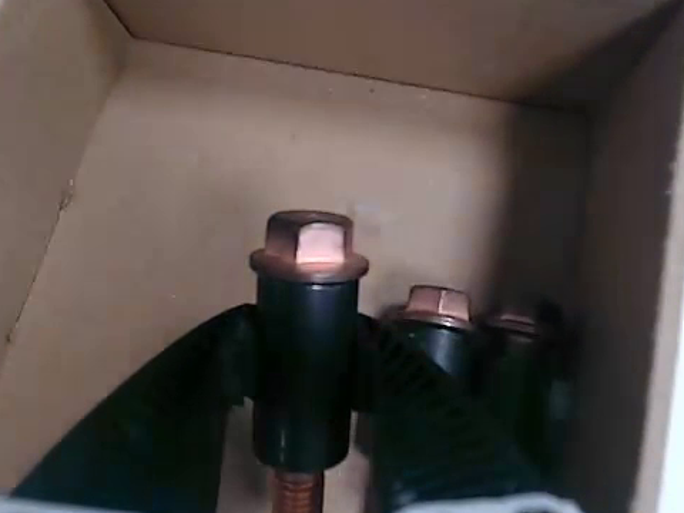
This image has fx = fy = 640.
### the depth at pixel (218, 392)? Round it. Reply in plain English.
The depth of pixel (218, 392) is 11 cm.

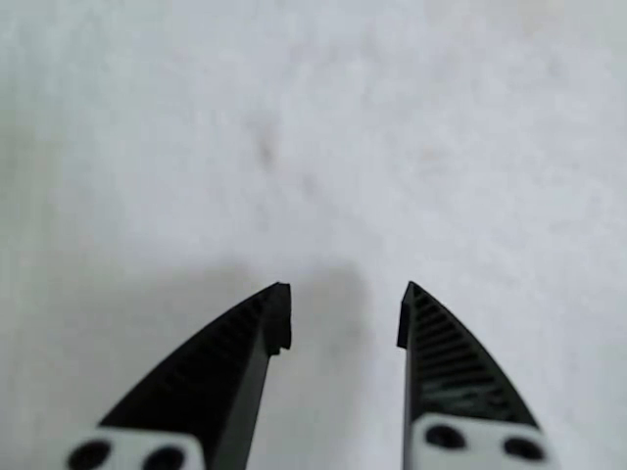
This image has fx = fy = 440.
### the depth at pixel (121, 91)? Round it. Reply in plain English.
The depth of pixel (121, 91) is 17 cm.

